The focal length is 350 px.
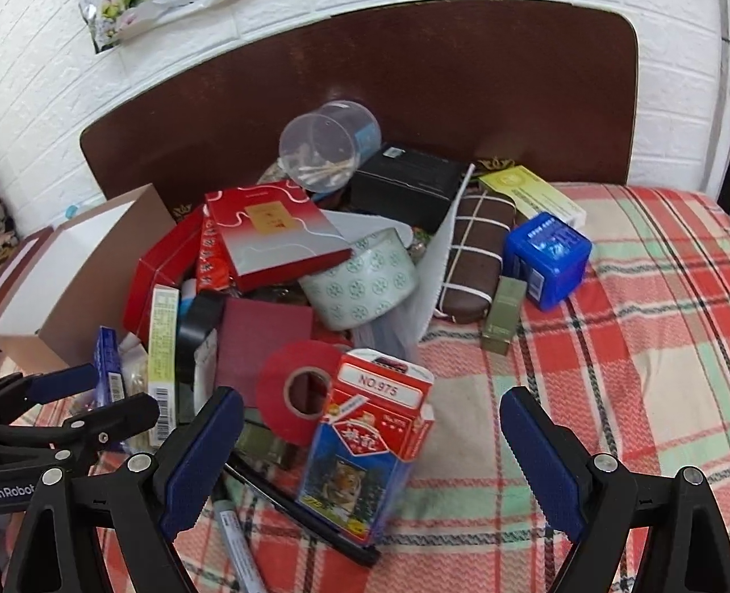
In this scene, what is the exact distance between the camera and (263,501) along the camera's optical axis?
0.690 feet

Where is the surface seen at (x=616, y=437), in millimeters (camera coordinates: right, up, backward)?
(170, -97, -178)

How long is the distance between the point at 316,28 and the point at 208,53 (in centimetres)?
15.8

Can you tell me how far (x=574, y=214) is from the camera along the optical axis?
0.297m

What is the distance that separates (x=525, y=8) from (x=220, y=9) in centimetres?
36.0

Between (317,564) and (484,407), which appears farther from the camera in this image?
(484,407)

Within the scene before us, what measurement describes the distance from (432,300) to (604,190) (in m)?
0.299

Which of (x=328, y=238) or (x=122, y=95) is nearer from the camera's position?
(x=328, y=238)

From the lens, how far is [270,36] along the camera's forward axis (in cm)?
31.2

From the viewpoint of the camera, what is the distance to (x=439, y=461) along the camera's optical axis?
20.5 cm

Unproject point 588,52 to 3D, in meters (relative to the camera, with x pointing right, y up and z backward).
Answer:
(0.250, 0.275, -0.261)

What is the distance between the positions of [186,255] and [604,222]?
1.398 feet

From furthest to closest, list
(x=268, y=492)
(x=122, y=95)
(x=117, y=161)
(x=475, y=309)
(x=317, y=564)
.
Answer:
1. (x=117, y=161)
2. (x=122, y=95)
3. (x=475, y=309)
4. (x=268, y=492)
5. (x=317, y=564)

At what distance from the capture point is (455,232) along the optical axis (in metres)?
0.295

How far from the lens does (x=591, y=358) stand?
22.6 cm

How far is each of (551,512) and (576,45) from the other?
429mm

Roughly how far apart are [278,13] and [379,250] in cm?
33.3

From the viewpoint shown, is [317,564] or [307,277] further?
[307,277]

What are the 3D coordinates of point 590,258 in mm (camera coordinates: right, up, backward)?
(214, 35, -281)

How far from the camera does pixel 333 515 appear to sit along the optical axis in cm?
18.1

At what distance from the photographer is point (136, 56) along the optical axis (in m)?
0.335

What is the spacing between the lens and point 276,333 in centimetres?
24.9

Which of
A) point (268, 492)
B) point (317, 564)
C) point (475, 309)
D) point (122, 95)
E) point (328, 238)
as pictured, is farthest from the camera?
point (122, 95)
